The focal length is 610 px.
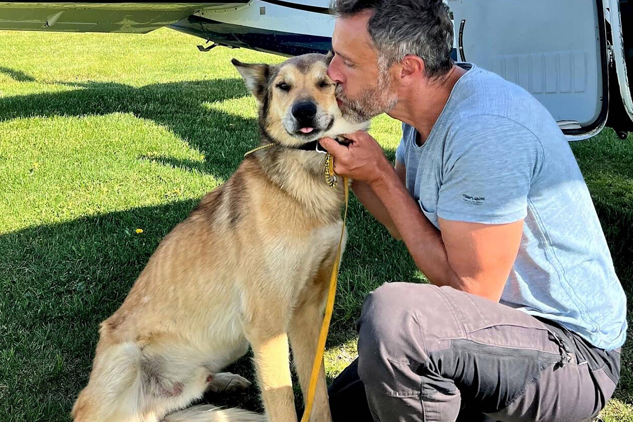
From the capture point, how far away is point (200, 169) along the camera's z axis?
561 centimetres

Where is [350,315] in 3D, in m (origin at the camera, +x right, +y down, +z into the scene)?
(0.19, 0.59, 3.42)

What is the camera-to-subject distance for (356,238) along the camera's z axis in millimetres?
4240

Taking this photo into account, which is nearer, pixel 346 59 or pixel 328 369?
pixel 346 59

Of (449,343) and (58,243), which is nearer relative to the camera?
(449,343)

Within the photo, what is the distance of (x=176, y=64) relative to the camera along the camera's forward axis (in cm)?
1219

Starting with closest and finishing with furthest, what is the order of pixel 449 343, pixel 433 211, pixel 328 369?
pixel 449 343, pixel 433 211, pixel 328 369

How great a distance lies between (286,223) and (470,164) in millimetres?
795

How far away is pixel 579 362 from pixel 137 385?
5.55 ft

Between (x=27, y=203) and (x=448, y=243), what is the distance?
157 inches

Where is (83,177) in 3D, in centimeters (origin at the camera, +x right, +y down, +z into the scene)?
(-207, -30, 542)

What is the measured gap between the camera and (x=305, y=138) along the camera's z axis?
250 cm

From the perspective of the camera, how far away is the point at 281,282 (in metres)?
2.37

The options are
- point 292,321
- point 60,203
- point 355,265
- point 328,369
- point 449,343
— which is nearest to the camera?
point 449,343

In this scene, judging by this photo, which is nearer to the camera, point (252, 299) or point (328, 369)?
point (252, 299)

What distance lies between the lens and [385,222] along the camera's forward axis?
2654mm

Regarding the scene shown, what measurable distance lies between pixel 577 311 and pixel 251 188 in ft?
4.36

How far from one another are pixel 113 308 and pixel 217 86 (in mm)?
6575

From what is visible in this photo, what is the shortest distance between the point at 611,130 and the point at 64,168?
5.93 m

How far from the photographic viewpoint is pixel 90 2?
7398mm

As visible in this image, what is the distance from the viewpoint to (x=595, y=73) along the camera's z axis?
404cm

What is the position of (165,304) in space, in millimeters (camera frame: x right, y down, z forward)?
(-639, 396, 2565)

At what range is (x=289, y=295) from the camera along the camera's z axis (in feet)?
7.88
